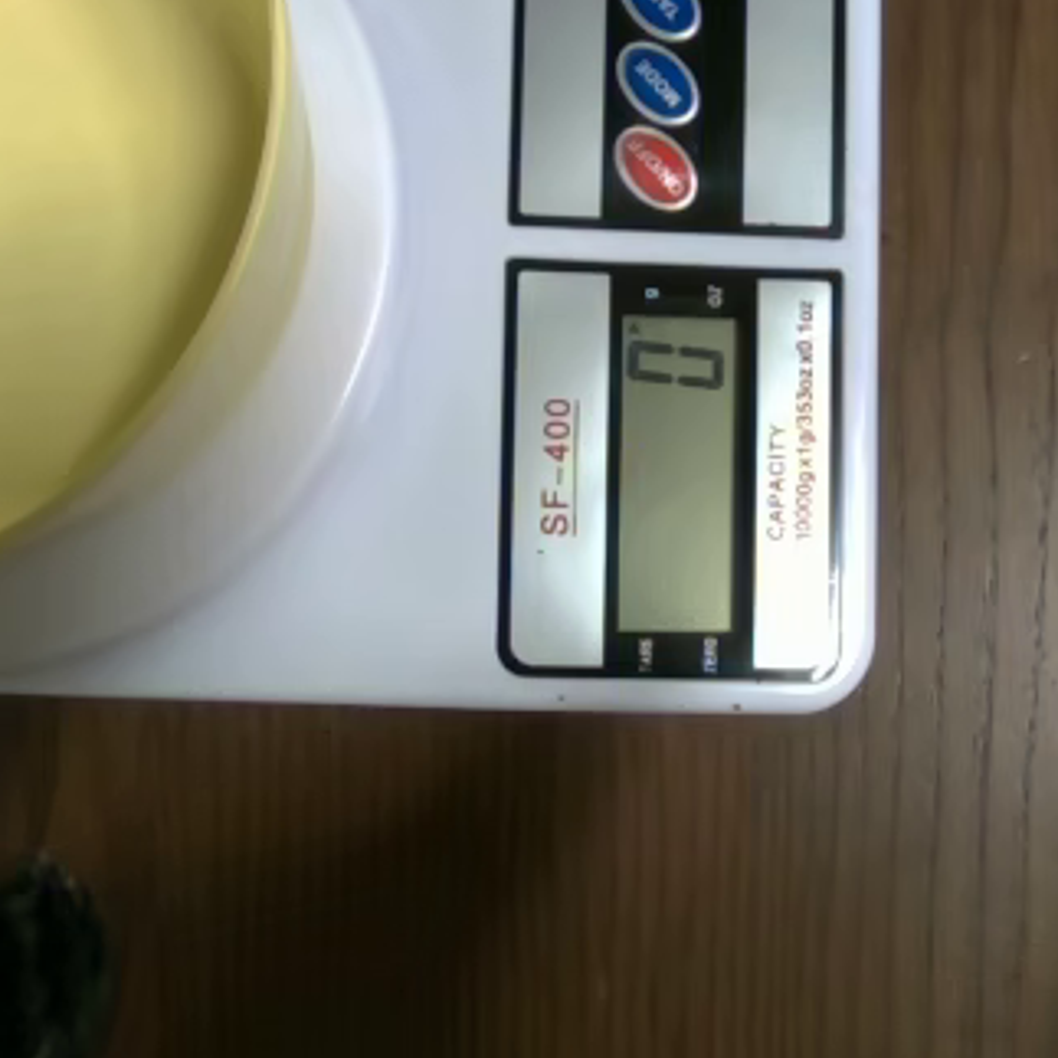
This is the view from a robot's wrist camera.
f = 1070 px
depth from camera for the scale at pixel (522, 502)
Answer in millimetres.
Maybe 174 mm.

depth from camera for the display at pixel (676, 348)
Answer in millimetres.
Maybe 176 mm.

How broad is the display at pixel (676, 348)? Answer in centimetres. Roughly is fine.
Close to 2 cm.

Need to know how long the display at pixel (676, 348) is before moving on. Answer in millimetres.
Maybe 51 mm.

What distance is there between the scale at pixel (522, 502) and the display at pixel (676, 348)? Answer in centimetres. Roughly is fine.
About 4 cm.

